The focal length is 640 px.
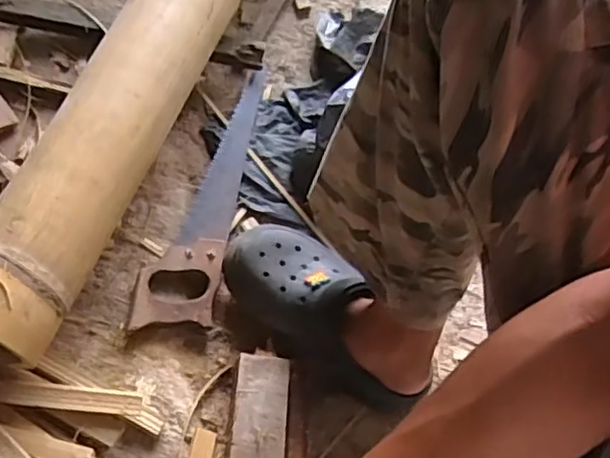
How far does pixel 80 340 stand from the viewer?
2.188 feet

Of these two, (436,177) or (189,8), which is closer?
(436,177)

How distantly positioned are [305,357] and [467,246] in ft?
0.904

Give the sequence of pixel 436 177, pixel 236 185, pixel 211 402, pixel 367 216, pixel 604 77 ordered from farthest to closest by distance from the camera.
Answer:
pixel 236 185 → pixel 211 402 → pixel 367 216 → pixel 436 177 → pixel 604 77

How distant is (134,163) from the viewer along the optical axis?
2.137 feet

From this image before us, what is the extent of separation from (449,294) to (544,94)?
24.5 cm

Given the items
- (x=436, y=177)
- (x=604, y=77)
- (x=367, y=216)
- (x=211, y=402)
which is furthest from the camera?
(x=211, y=402)

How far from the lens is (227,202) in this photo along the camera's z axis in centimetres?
81.3

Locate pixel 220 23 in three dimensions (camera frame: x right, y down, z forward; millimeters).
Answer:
(-103, -242, 763)

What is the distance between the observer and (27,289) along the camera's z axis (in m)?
0.547

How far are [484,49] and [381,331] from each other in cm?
34.6

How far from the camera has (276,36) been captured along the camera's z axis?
0.958 metres

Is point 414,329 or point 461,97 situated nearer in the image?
point 461,97

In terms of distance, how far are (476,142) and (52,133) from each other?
41.5cm

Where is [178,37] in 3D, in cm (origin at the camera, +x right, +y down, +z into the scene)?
(-14.5, -21.5, 71.8)

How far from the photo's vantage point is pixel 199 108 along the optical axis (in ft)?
2.804

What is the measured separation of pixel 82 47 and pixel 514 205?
648 mm

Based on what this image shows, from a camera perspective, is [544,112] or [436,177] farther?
[436,177]

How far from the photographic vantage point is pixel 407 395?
71.2 cm

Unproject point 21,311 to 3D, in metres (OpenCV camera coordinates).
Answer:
(-0.255, 0.074, 0.540)

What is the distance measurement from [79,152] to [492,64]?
0.394 metres

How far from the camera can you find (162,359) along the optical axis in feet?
2.257

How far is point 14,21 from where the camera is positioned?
2.656 feet
